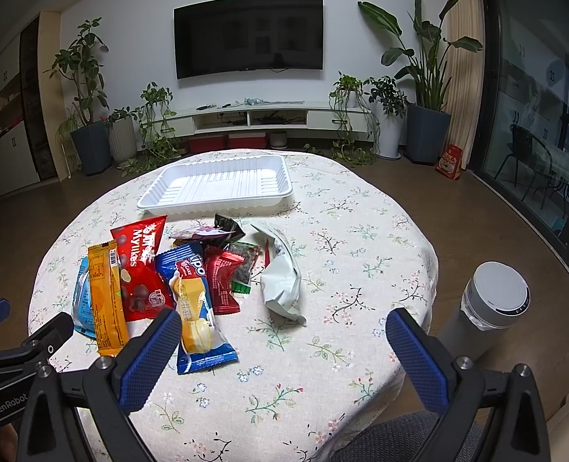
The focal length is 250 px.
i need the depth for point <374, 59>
I'd say 181.7 cm.
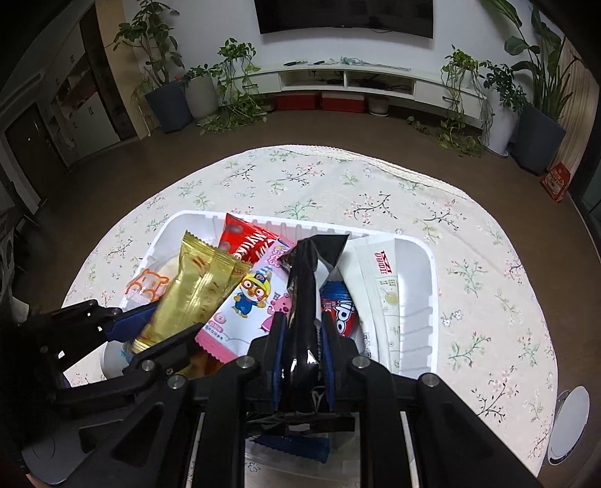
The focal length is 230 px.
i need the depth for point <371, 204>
I'd say 26.2 cm.
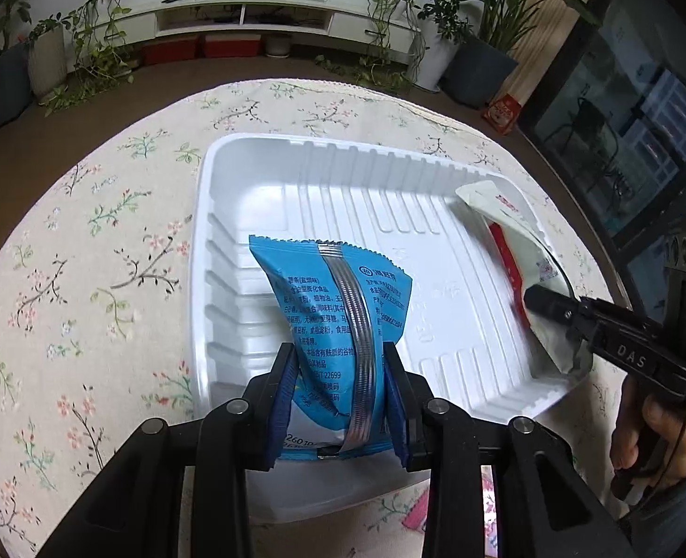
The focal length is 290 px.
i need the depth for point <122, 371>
I'd say 10.5 cm.
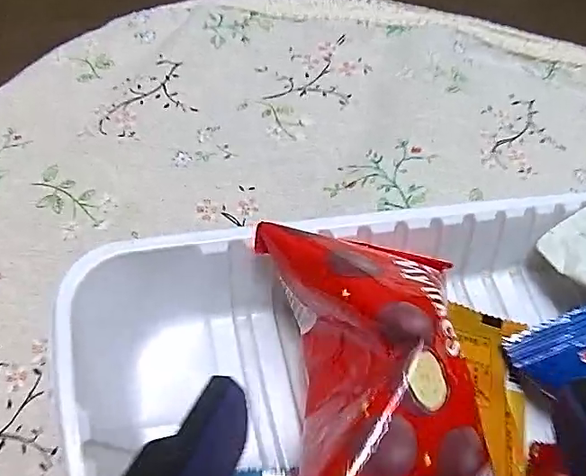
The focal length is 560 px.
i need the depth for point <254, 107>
I'd say 26.8 cm.
